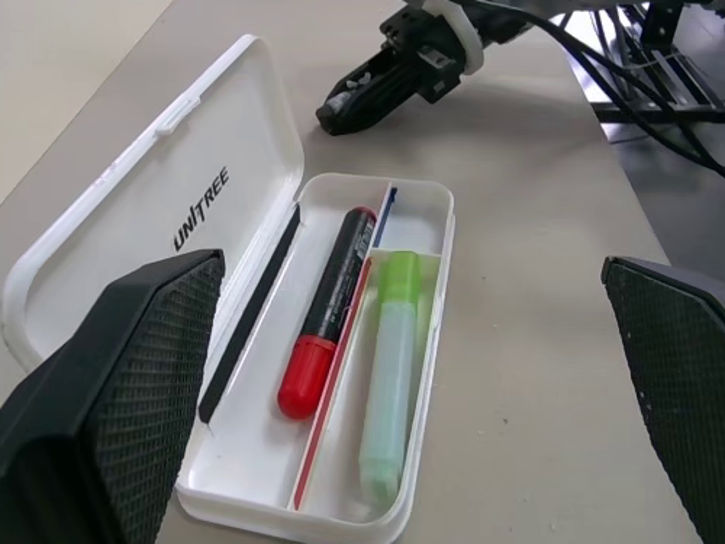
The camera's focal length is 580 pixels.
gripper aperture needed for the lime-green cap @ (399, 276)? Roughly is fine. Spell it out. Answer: two centimetres
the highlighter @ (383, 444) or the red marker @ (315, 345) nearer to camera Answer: the highlighter
